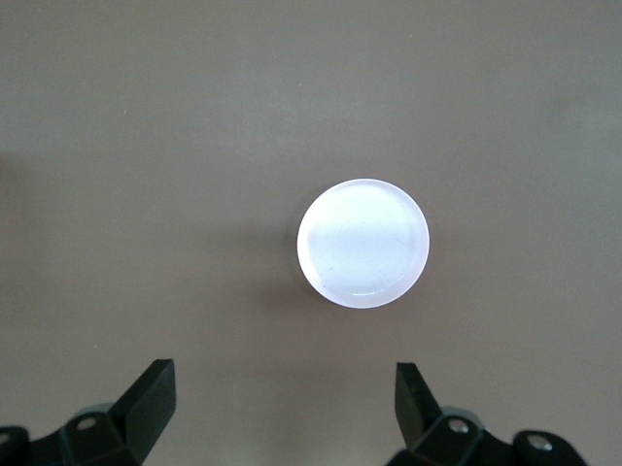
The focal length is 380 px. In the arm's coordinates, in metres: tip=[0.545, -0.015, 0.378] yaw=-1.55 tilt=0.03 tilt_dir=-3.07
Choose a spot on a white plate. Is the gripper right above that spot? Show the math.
White plate: at (363, 237)
Spot straight below the gripper: (302, 238)
Gap right in the picture: about 0.088 m
Gap up in the picture: about 0.000 m
Picture right, in the arm's axes = (cos(yaw), sin(yaw)) = (cos(-1.55), sin(-1.55)) = (0.021, -1.000)
Picture up, in the arm's axes = (-sin(yaw), cos(yaw)) = (1.000, 0.021)
Move = gap right * picture right + gap up * picture up = 0.088 * (0.021, -1.000) + 0.000 * (1.000, 0.021) = (0.002, -0.088) m
Goal = tip + move = (0.545, -0.015) + (0.002, -0.088) = (0.547, -0.103) m
Distance to move = sqrt(0.002^2 + (-0.088)^2) = 0.088 m
Lined up (within 0.02 m)? 0.088 >= 0.02, so no
